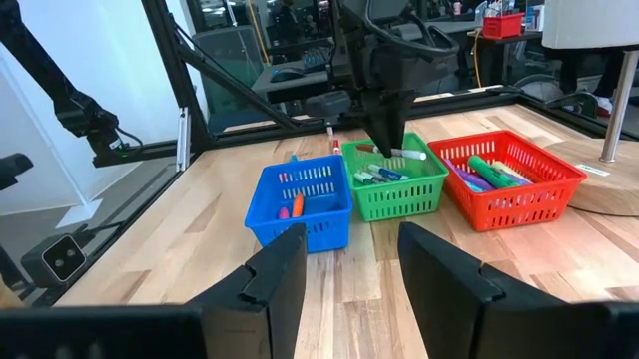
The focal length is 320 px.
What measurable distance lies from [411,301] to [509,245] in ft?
0.904

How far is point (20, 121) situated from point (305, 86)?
2097 mm

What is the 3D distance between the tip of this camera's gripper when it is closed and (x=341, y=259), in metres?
0.243

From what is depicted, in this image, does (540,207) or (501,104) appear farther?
(501,104)

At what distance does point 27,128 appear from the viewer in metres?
2.037

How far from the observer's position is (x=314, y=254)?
0.356 metres

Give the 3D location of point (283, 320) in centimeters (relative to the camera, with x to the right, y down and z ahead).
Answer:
(-0.8, 3.1, 7.2)

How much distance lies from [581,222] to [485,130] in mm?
299

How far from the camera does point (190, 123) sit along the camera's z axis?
29.05 inches

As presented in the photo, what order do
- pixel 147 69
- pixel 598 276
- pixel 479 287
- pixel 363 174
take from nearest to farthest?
pixel 479 287 < pixel 598 276 < pixel 363 174 < pixel 147 69

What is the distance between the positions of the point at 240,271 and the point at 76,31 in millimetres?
2853

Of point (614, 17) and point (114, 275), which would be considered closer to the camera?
point (614, 17)

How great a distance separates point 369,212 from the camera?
384mm

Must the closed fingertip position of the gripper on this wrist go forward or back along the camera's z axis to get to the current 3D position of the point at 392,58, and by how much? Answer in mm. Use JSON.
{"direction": "forward", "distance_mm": 206}

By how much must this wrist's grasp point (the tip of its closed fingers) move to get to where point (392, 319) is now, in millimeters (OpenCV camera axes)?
(48, 96, 155)

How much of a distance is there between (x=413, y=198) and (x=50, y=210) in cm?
292.6

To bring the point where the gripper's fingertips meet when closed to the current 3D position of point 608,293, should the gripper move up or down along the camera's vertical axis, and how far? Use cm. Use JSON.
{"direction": "down", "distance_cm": 7.0}

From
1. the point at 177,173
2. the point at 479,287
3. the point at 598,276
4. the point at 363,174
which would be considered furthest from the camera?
the point at 177,173

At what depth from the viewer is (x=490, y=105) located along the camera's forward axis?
703 millimetres

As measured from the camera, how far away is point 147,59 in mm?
2712

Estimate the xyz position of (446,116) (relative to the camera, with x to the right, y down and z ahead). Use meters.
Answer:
(0.271, -0.138, 0.703)

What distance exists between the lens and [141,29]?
2658 mm

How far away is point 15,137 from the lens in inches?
81.27

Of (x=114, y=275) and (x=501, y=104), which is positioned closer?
(x=114, y=275)

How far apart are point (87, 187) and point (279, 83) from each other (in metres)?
1.990

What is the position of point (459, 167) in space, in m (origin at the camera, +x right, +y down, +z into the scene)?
(0.193, -0.018, 0.452)

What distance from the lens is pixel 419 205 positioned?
38.0cm
